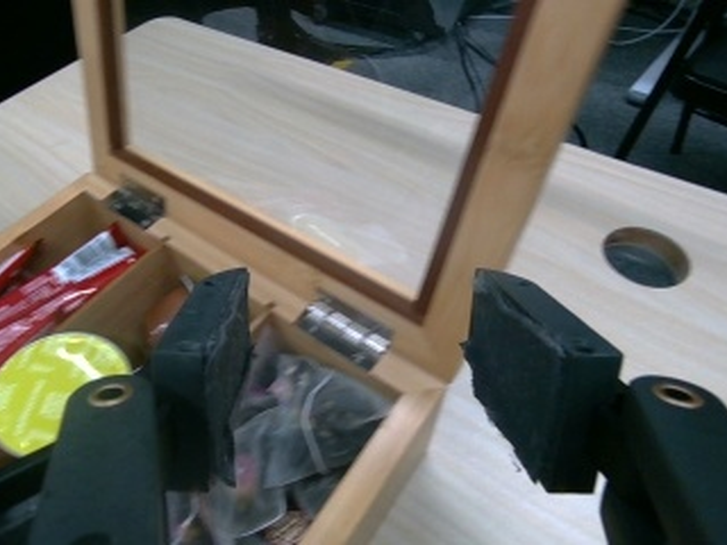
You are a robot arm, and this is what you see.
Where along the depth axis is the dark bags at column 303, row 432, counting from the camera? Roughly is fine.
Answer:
19 cm
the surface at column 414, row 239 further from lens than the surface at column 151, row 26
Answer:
no
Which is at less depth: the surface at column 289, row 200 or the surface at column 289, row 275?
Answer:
the surface at column 289, row 275
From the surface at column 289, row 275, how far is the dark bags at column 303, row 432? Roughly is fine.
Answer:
7 cm
